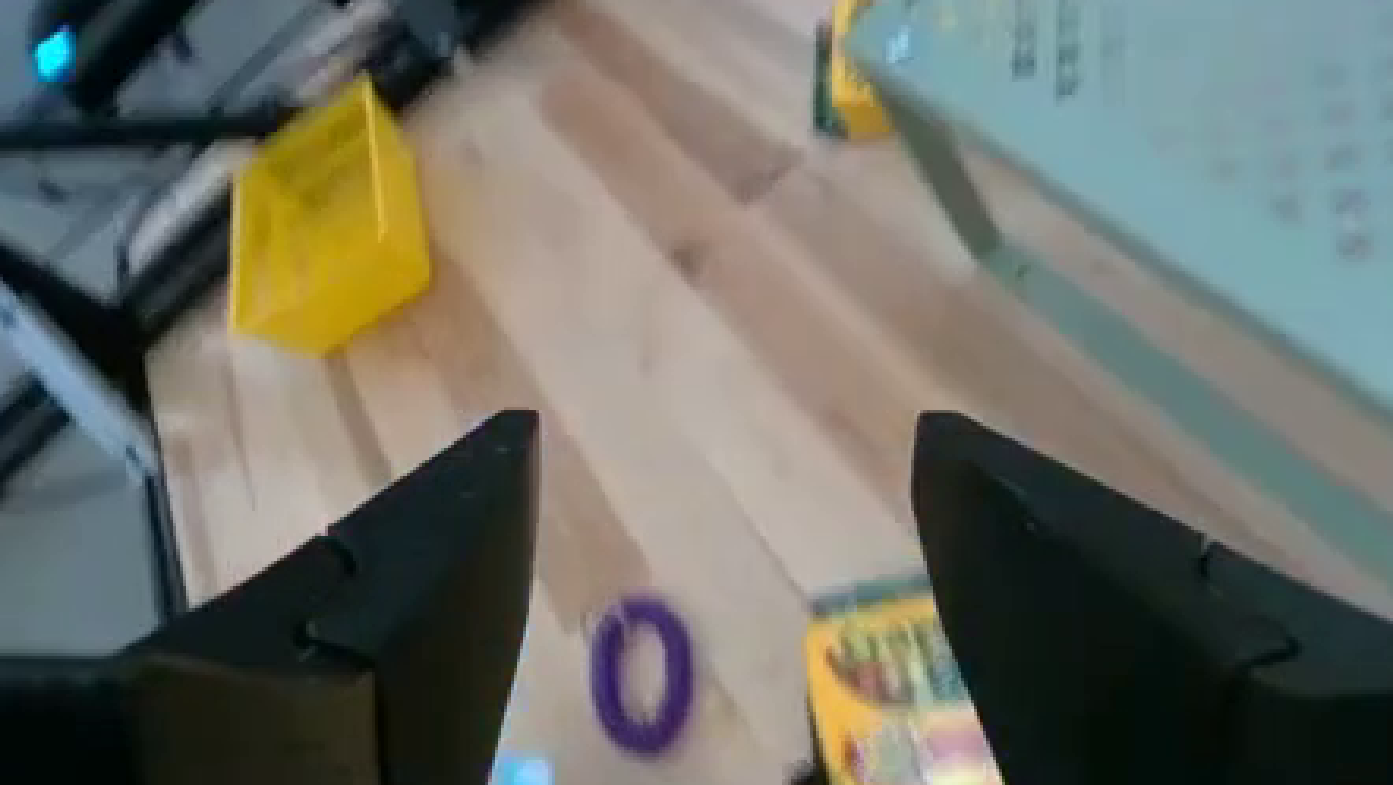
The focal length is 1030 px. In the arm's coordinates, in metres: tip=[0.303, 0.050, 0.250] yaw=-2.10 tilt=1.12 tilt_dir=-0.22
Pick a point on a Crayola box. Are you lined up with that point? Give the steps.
Crayola box: pixel (906, 758)
Spot straight below the gripper: below the picture
Offset right in the picture ≈ -0.059 m
Offset up in the picture ≈ 0.021 m
Picture right, in the arm's axes = (cos(yaw), sin(yaw)) = (cos(-2.10), sin(-2.10)) = (-0.505, -0.863)
Picture up, in the arm's axes = (-sin(yaw), cos(yaw)) = (0.863, -0.505)
Move = offset right × picture right + offset up × picture up = -0.059 × (-0.505, -0.863) + 0.021 × (0.863, -0.505) = (0.048, 0.040) m
New position = tip + move = (0.303, 0.050) + (0.048, 0.040) = (0.351, 0.090) m
Length of the move = √(0.048² + 0.040²) = 0.062 m
Lined up (within 0.02 m)? 0.062 ≥ 0.02, so no
